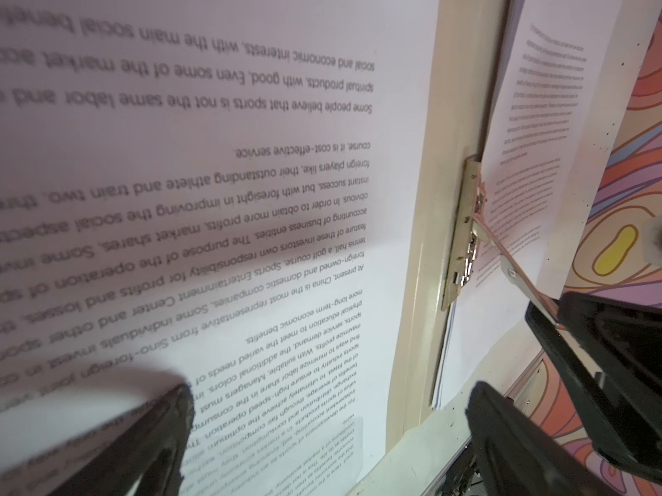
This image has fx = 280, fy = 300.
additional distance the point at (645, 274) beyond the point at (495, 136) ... 12.3 inches
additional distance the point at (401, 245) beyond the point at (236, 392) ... 1.6 inches
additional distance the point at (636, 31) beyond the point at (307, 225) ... 9.1 inches
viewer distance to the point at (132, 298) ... 3.0 inches
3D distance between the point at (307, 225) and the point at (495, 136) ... 5.6 inches
